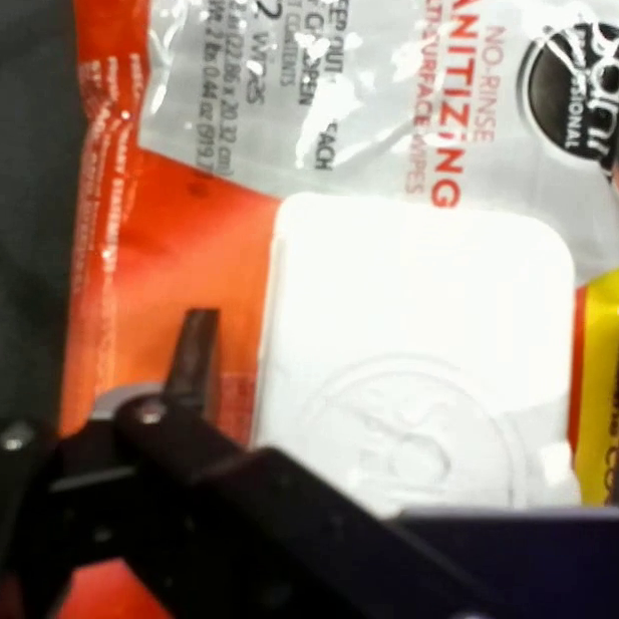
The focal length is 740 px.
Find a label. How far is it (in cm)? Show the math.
Location: (401, 68)
Edges: (151, 70), (617, 118)
Size in pixels = sqrt((617 - 151)^2 + (118 - 70)^2) = 468 px
Real size: about 9.9 cm
Distance from the camera = focal length * real size / size in pixels = 740 * 9.9 / 468 = 15.7 cm
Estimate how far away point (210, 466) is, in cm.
9.6
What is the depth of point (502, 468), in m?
0.150
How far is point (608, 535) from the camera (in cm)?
9.1
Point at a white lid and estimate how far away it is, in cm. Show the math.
Location: (419, 326)
Edges: (261, 348), (570, 370)
Size in pixels = sqrt((570 - 261)^2 + (370 - 348)^2) = 310 px
Real size: about 6.4 cm
Distance from the camera = focal length * real size / size in pixels = 740 * 6.4 / 310 = 15.3 cm
